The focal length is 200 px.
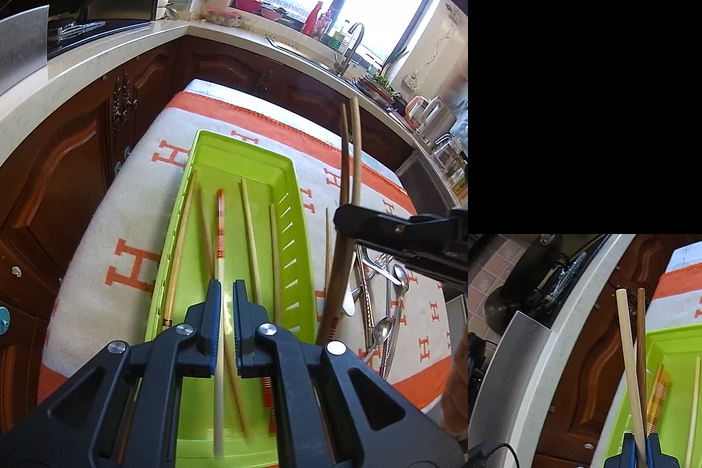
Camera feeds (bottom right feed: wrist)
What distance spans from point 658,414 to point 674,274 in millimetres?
295

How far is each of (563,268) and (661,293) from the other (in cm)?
42.2

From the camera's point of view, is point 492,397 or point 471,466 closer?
point 471,466

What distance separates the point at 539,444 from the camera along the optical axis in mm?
368

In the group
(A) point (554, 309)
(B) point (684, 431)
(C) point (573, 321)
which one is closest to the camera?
(B) point (684, 431)

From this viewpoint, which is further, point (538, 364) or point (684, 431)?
point (538, 364)

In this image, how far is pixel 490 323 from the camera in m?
0.846

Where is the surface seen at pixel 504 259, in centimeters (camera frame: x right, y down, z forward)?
(-42.4, -46.1, 89.3)

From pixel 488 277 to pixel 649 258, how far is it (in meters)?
0.711

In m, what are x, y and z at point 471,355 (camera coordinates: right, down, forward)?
(-0.314, -0.005, 0.498)

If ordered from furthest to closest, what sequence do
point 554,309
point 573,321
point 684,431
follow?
point 554,309
point 573,321
point 684,431

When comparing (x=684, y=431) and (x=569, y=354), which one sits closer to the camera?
(x=684, y=431)

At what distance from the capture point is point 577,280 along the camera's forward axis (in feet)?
1.729

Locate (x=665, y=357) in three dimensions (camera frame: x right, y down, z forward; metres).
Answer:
(0.112, 0.008, 0.271)

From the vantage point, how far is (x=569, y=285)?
560 mm

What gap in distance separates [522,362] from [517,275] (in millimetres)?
306

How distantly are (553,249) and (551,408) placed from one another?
0.476 meters

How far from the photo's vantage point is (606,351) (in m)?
0.477

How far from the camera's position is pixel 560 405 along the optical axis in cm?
39.8

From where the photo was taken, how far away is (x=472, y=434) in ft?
1.119

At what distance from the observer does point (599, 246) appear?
0.573 meters

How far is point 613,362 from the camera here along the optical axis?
481 mm

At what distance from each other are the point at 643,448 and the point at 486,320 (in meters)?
0.919
